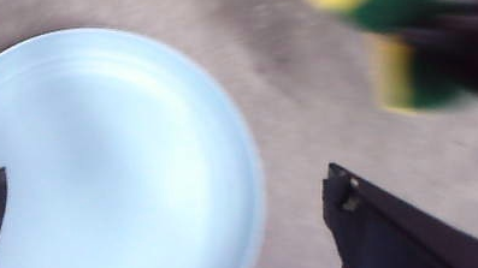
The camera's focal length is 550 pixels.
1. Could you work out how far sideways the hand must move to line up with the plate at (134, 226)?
Approximately 1.9 centimeters to the left.
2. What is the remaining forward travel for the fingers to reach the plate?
16.4 centimeters.
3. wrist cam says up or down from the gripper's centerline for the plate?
The gripper should go down.
